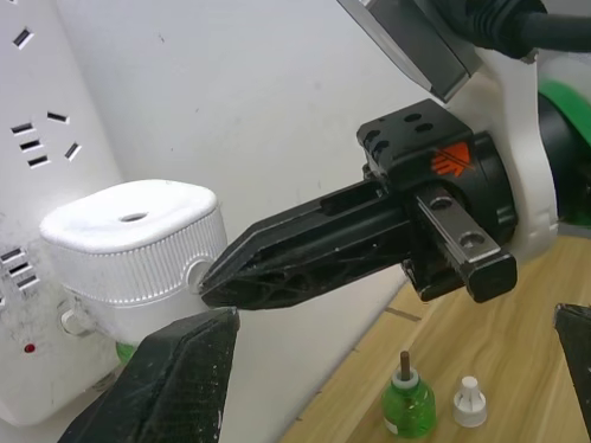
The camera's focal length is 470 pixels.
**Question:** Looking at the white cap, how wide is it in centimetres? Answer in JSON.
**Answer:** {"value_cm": 3}

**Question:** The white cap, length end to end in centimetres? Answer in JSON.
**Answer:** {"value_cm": 4}

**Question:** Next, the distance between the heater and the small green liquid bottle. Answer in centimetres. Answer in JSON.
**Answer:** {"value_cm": 28}

